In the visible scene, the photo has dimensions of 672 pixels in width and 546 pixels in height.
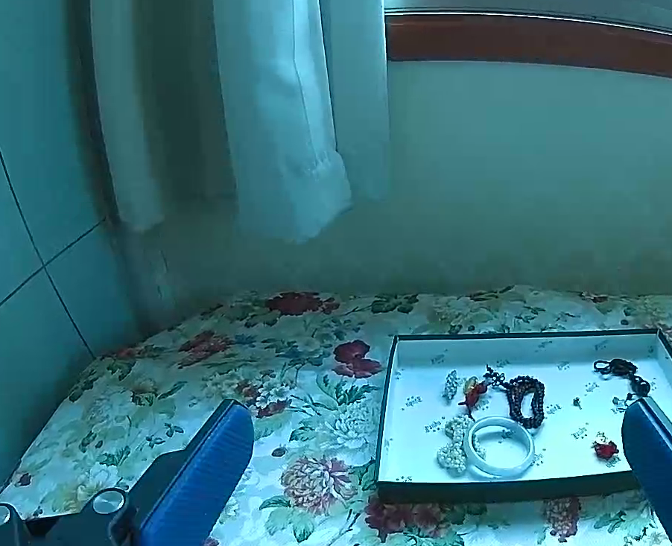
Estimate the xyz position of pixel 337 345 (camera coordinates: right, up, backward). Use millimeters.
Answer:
(0, -97, -619)

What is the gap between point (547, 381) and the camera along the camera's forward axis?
0.464 meters

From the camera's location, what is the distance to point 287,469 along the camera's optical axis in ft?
1.372

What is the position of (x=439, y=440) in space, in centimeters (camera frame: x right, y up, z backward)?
(9.7, -16.5, -42.1)

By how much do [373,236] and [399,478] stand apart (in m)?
0.433

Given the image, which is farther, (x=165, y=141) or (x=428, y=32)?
(x=165, y=141)

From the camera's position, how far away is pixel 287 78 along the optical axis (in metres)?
0.467

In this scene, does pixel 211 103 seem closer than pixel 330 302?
Yes

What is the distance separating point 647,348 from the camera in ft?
1.514

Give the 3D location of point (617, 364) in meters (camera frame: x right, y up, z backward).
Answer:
(0.320, -0.108, -0.450)

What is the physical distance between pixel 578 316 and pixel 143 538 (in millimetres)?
620

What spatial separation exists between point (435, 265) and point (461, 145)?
0.205 meters

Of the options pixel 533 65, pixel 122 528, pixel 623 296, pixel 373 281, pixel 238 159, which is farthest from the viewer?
pixel 373 281

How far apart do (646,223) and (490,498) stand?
0.551m

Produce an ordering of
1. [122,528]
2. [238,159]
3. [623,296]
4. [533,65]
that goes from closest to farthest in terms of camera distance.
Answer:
[122,528], [238,159], [533,65], [623,296]

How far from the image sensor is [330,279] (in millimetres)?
798

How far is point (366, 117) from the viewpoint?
1.870ft

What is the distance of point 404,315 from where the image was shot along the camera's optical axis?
659 mm

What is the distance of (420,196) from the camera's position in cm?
69.9

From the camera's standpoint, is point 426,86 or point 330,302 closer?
point 426,86

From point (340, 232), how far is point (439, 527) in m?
0.508

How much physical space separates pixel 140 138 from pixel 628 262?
2.636 ft

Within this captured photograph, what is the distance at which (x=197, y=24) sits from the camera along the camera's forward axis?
0.571 meters
